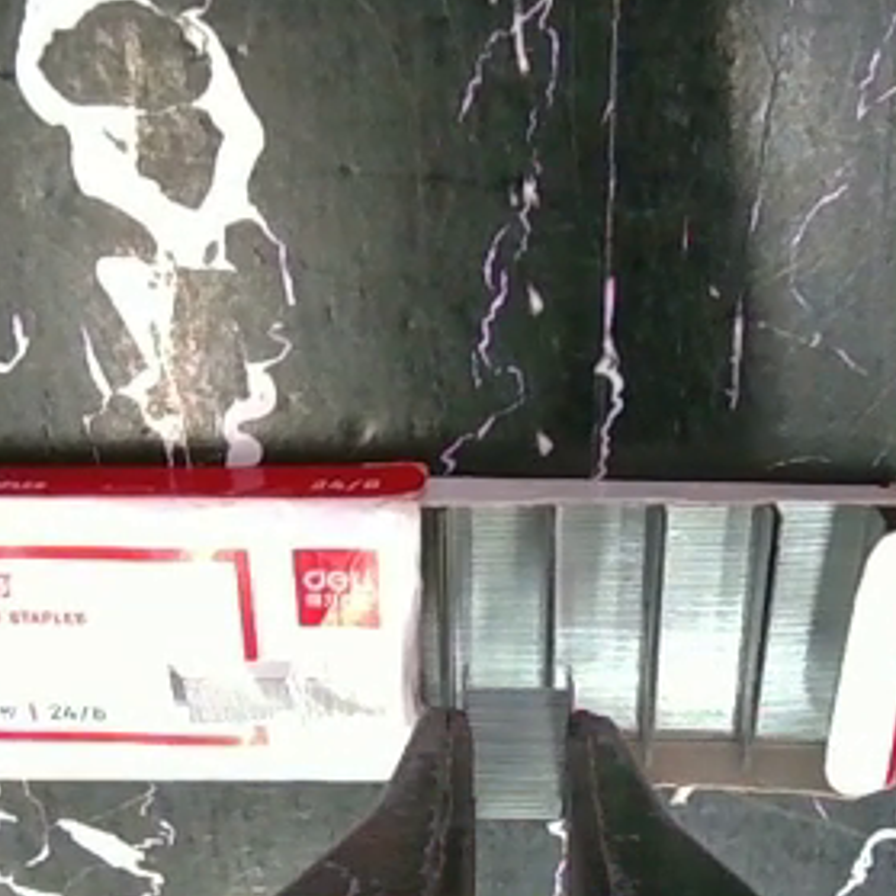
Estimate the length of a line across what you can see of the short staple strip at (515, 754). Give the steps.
Actual size ≈ 1.6 cm
Opposite edges: (515, 688), (515, 820)
Apparent size = 820 − 688 = 132 px
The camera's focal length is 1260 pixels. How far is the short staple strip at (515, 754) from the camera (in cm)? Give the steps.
Depth = focal length × actual size / apparent size = 1260 × 1.6 / 132 = 15.3 cm
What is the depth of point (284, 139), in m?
0.137
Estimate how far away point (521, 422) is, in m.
0.151
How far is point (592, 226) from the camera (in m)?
0.140
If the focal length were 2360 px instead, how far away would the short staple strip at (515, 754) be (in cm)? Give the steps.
Depth = focal length × actual size / apparent size = 2360 × 1.6 / 132 = 28.6 cm
